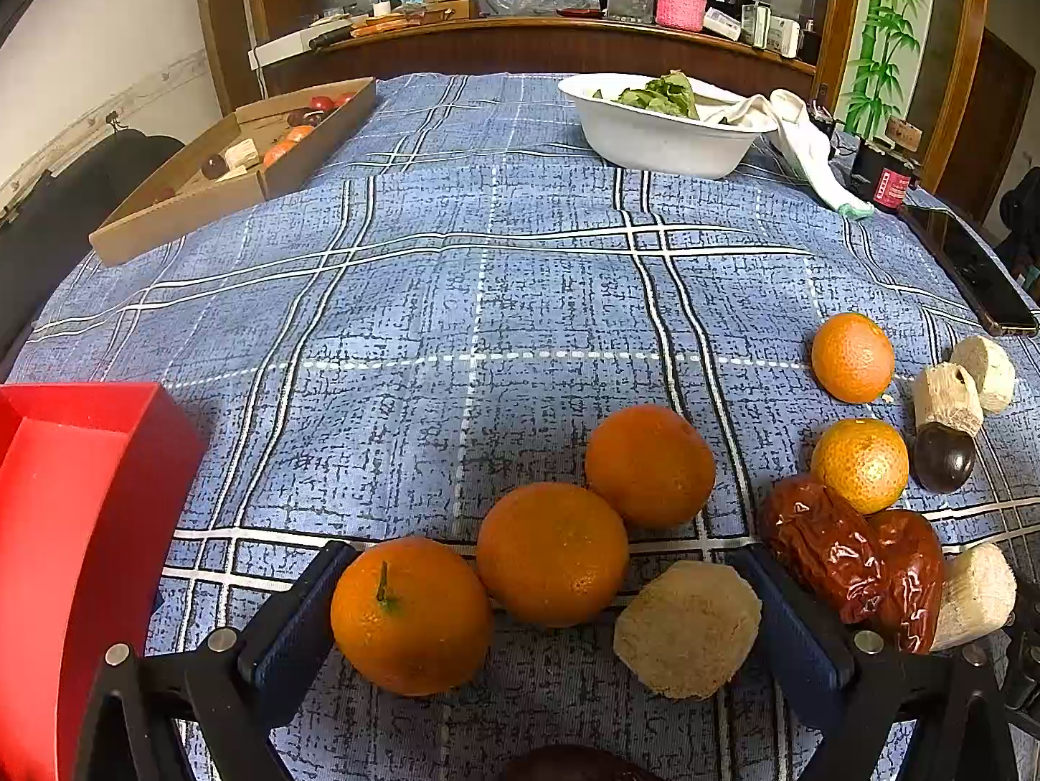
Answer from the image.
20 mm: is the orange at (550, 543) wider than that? Yes
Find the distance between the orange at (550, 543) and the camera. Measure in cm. 8.7 cm
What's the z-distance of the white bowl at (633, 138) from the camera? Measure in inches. 8.5 in
